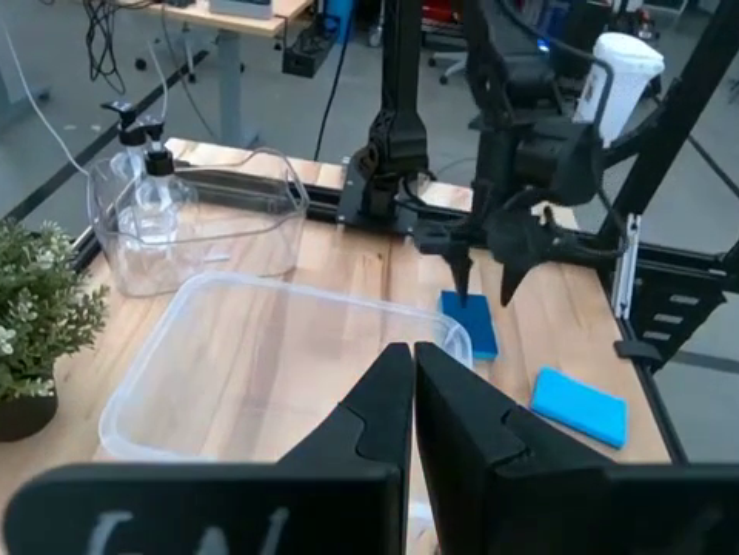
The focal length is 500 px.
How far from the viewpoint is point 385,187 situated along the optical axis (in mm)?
749

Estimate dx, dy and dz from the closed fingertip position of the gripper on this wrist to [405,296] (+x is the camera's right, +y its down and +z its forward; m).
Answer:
(0.040, 0.006, 0.574)

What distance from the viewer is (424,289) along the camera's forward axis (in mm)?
702

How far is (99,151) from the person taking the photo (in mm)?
2414

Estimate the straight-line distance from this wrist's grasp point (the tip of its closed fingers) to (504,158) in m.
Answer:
0.438

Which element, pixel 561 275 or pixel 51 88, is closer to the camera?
pixel 561 275

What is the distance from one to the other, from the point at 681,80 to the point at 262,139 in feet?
7.802

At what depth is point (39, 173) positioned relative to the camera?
2.232m

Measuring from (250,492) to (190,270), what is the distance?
0.623m

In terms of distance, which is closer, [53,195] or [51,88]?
[53,195]

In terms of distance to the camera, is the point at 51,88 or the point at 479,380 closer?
the point at 479,380

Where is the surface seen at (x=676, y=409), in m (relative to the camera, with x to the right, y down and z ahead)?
(1.084, 0.464, 1.739)

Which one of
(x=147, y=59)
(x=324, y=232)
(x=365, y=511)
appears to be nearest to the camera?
(x=365, y=511)

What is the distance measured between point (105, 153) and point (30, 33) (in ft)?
5.606

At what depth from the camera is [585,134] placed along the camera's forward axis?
449 millimetres

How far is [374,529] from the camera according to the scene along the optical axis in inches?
1.36

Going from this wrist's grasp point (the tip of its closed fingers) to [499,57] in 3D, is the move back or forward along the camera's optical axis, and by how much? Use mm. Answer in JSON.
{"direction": "forward", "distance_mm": 371}

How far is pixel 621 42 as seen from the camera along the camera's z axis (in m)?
3.057

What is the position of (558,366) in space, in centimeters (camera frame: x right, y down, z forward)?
(23.8, 11.2, 62.6)

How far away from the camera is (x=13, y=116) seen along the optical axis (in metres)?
2.525

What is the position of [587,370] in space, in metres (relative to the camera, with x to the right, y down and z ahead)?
(0.276, 0.118, 0.628)

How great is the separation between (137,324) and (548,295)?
556mm

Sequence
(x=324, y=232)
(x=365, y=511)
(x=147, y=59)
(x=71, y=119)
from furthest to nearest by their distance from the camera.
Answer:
(x=147, y=59) > (x=71, y=119) > (x=324, y=232) > (x=365, y=511)

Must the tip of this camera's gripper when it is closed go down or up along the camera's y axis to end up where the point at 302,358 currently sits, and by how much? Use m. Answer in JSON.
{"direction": "down", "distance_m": 0.074}

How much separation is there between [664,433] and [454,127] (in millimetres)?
2900

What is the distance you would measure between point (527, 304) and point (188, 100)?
2.758 meters

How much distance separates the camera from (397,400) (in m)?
0.077
